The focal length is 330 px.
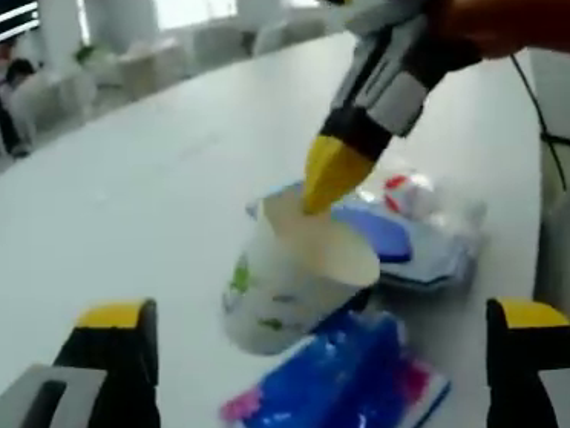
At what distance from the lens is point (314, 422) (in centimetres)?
17.0

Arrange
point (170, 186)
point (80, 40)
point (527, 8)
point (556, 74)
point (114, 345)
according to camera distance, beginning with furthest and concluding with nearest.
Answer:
point (80, 40) → point (556, 74) → point (170, 186) → point (527, 8) → point (114, 345)

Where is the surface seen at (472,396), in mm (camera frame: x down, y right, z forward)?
(139, 128, 181)

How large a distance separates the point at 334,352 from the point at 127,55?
3553 mm

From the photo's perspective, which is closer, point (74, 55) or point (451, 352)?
point (451, 352)

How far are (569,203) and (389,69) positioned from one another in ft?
0.929

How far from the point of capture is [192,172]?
52.4 cm

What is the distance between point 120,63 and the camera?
287.5cm

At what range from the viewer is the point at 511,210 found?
1.058ft

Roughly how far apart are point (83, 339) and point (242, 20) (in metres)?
3.565

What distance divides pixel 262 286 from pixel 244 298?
1.9 cm

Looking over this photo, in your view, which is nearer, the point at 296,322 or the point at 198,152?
the point at 296,322

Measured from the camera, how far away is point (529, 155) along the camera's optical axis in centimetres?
40.5

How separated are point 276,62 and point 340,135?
1.196m

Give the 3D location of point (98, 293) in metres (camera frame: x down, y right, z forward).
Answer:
(0.098, -0.214, 0.323)

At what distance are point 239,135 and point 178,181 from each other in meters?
0.178

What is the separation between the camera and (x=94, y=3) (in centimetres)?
477.6

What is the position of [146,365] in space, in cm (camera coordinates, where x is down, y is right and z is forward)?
(4.5, -4.1, 8.1)

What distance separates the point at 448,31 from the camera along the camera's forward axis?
148 mm

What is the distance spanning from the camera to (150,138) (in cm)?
69.7

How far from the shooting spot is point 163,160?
0.586 m

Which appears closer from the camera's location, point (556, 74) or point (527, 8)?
point (527, 8)

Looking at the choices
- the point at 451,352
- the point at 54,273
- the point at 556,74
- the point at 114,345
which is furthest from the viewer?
the point at 556,74
